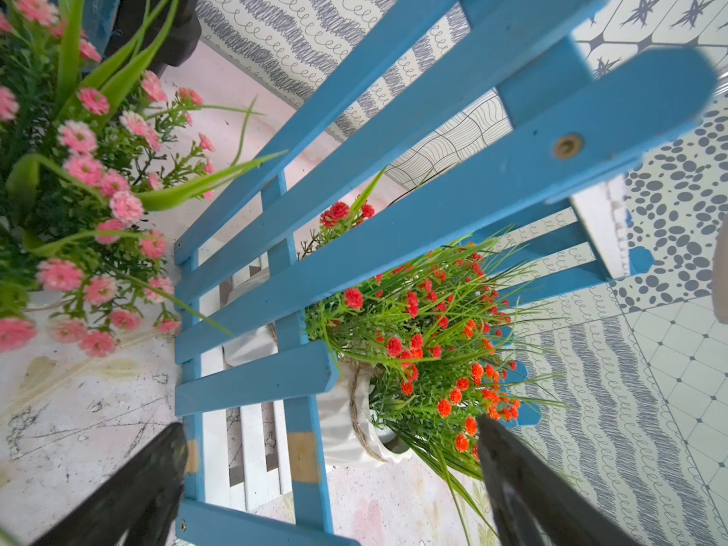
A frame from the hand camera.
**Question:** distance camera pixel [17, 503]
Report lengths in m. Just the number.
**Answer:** 0.150

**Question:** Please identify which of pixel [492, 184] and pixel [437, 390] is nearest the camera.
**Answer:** pixel [492, 184]

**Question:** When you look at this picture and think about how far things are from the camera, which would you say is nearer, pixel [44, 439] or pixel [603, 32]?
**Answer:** pixel [44, 439]

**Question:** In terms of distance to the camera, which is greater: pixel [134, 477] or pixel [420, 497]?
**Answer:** pixel [420, 497]

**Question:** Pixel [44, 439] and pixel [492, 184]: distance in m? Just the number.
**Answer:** 0.265

